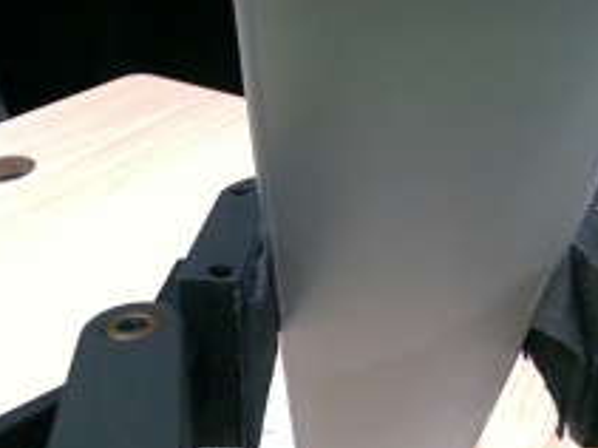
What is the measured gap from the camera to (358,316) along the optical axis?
0.086 m

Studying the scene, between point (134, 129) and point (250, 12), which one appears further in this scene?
point (134, 129)

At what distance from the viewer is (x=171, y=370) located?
64 mm

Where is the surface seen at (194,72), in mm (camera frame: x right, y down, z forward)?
(-248, -363, 1475)

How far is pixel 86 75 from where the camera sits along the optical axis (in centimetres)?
153.1

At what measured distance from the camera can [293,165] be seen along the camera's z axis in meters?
0.072

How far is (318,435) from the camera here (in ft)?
0.374

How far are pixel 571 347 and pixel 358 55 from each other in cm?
5.1

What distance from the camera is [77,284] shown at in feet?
1.342

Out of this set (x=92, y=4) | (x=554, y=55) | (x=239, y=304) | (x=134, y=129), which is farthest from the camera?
(x=92, y=4)

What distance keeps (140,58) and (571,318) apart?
5.080 ft

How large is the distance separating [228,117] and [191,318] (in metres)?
0.583

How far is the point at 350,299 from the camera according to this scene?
3.32 inches

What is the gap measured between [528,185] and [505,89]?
0.55 inches

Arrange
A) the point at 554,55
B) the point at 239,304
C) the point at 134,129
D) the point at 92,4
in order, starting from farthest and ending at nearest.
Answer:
the point at 92,4 → the point at 134,129 → the point at 239,304 → the point at 554,55

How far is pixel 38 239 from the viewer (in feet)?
1.481

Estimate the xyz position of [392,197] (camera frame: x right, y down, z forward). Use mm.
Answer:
(11, -3, 71)

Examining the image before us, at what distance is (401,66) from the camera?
6.0 centimetres

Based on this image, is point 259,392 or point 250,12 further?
point 259,392

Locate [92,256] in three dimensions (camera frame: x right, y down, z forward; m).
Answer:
(-0.141, 0.022, 0.435)

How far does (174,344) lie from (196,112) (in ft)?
1.985

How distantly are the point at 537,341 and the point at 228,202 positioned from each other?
5.2 cm

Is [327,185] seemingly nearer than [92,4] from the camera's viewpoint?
Yes
